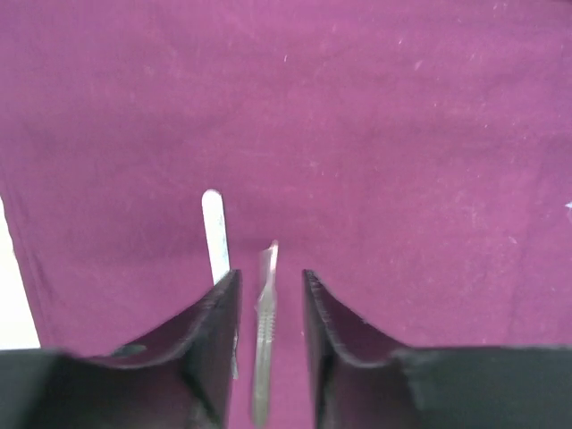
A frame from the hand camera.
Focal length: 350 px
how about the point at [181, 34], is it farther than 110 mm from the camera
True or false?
true
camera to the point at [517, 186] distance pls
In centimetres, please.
That's 21.5 cm.
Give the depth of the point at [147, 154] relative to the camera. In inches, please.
7.3 in or so.
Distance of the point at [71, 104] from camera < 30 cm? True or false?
true
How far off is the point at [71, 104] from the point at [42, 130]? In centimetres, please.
~2.1 cm
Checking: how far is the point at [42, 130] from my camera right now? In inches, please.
The depth is 7.0 in.
